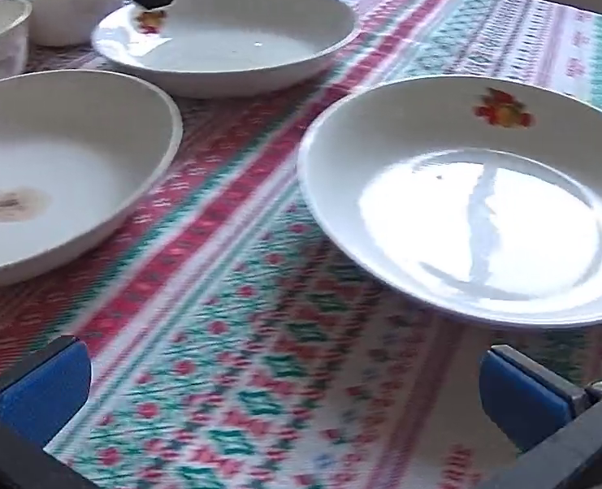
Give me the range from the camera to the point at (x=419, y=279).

23.7 cm

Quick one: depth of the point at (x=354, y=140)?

29.0 cm

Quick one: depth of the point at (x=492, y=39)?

44.7 cm

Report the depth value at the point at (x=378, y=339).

22.2 cm

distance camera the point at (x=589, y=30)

47.3 cm

